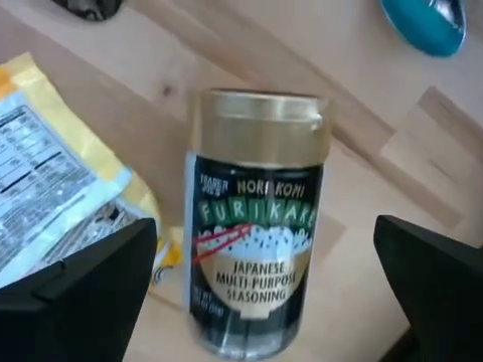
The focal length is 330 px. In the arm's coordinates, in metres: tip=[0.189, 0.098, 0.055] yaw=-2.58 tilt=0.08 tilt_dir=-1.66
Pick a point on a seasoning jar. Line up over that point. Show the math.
Seasoning jar: at (255, 241)
Going straight down, the gripper lands at: (269, 219)
Error right in the image ≈ -0.005 m
Error up in the image ≈ -0.008 m
Image right, in the arm's axes = (cos(yaw), sin(yaw)) = (cos(-2.58), sin(-2.58)) = (-0.846, -0.533)
Image up, in the arm's axes = (-sin(yaw), cos(yaw)) = (0.533, -0.846)
Move = error right × image right + error up × image up = -0.005 × (-0.846, -0.533) + (-0.008) × (0.533, -0.846) = (0.000, 0.009) m
Target = tip + move = (0.189, 0.098) + (0.000, 0.009) = (0.189, 0.107) m
Length of the move = √(0.000² + 0.009²) = 0.009 m
Lined up before moving (within 0.02 m)? 0.009 < 0.02, so yes
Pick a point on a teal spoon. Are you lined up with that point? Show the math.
Teal spoon: at (427, 24)
Going straight down, the gripper lands at: (269, 219)
Error right in the image ≈ 0.070 m
Error up in the image ≈ 0.073 m
Image right, in the arm's axes = (cos(yaw), sin(yaw)) = (cos(-2.58), sin(-2.58)) = (-0.846, -0.533)
Image up, in the arm's axes = (-sin(yaw), cos(yaw)) = (0.533, -0.846)
Move = error right × image right + error up × image up = 0.070 × (-0.846, -0.533) + 0.073 × (0.533, -0.846) = (-0.020, -0.099) m
Target = tip + move = (0.189, 0.098) + (-0.020, -0.099) = (0.169, -0.001) m
Length of the move = √((-0.020)² + (-0.099)²) = 0.101 m
Lined up (within 0.02 m)? 0.101 ≥ 0.02, so no
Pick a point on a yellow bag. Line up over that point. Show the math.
Yellow bag: at (22, 210)
Going straight down, the gripper lands at: (269, 219)
Error right in the image ≈ -0.101 m
Error up in the image ≈ -0.003 m
Image right, in the arm's axes = (cos(yaw), sin(yaw)) = (cos(-2.58), sin(-2.58)) = (-0.846, -0.533)
Image up, in the arm's axes = (-sin(yaw), cos(yaw)) = (0.533, -0.846)
Move = error right × image right + error up × image up = -0.101 × (-0.846, -0.533) + (-0.003) × (0.533, -0.846) = (0.084, 0.056) m
Target = tip + move = (0.189, 0.098) + (0.084, 0.056) = (0.273, 0.154) m
Length of the move = √(0.084² + 0.056²) = 0.101 m
Lined up before moving (within 0.02 m)? 0.101 ≥ 0.02, so no
